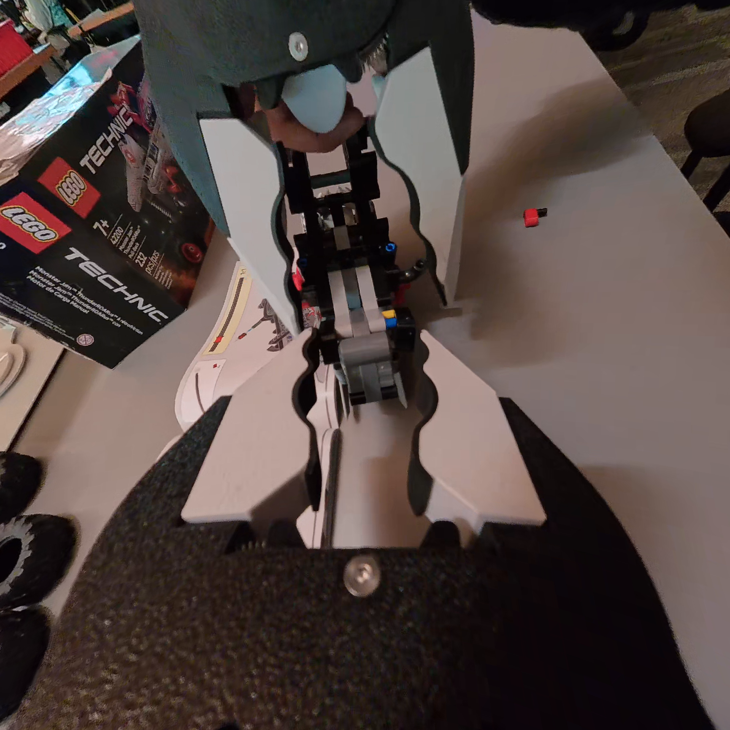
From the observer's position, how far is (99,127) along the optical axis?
24.6cm

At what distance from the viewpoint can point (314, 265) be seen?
0.555 feet

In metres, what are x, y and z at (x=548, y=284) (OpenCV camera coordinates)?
(0.130, -0.057, 0.217)

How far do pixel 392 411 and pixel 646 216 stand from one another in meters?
0.231

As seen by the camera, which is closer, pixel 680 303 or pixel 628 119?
pixel 680 303

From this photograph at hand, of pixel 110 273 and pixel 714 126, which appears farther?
pixel 714 126

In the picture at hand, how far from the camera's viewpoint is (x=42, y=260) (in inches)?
8.78

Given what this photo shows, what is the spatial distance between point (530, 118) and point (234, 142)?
33.6 centimetres

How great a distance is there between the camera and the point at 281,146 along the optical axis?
125 millimetres

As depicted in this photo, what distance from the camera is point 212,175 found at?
4.64 inches

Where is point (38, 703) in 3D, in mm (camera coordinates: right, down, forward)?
(-43, 44, 40)

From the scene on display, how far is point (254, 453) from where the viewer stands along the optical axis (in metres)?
0.075

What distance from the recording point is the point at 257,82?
0.102 metres

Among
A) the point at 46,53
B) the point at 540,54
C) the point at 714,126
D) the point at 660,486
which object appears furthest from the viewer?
the point at 46,53

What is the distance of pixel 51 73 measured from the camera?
3192 mm

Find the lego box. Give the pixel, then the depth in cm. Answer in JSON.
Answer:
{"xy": [91, 245], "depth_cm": 23.4}

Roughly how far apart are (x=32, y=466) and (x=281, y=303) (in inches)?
10.93

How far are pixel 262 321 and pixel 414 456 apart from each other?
22.9 cm
